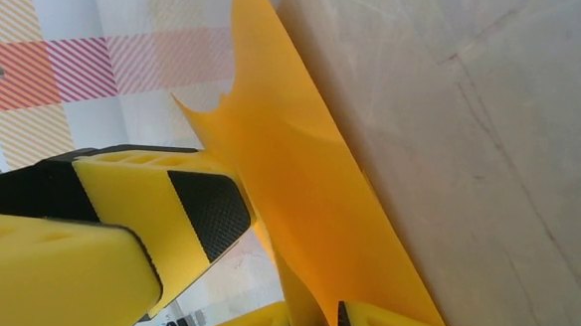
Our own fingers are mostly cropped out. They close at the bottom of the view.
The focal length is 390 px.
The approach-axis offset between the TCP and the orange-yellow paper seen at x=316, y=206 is 1.6 cm.
